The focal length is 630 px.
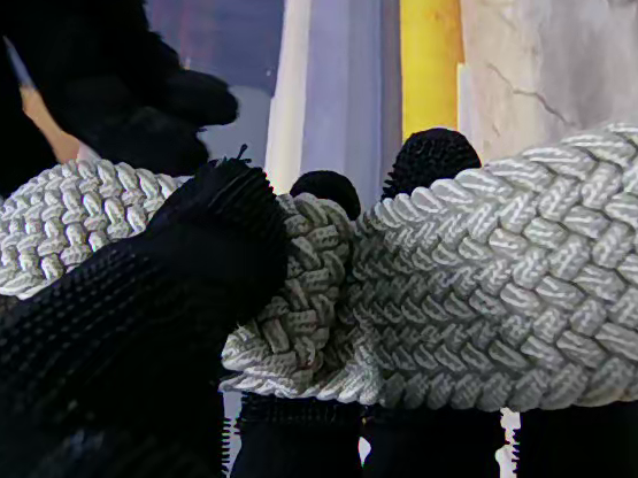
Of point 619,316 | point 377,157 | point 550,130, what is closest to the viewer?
point 619,316

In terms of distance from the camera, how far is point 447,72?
0.580 m

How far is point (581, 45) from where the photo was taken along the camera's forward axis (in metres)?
0.361

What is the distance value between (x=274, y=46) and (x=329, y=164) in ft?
0.412

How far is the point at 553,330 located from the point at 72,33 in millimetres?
147

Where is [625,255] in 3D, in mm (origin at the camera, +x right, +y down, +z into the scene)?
(44, 2, 93)

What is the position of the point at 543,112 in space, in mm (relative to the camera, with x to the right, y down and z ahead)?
(142, -81, 407)

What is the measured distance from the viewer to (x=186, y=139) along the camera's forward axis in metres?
0.171

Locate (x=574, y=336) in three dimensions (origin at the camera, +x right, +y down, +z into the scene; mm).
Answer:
(37, 14, 95)

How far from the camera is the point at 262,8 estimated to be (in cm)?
57.2

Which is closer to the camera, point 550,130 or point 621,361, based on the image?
point 621,361

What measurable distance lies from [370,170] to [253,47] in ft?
0.503

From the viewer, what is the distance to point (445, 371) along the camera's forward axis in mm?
103

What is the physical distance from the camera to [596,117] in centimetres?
34.1

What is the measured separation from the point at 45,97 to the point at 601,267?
150 millimetres

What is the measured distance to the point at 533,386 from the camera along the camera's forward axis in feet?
0.319

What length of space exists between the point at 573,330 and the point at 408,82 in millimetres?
500

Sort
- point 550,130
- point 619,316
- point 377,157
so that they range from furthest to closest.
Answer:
point 377,157, point 550,130, point 619,316

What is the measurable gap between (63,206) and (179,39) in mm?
466

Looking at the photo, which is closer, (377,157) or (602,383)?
(602,383)

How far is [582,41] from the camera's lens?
0.361 meters

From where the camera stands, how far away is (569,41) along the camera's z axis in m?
0.374
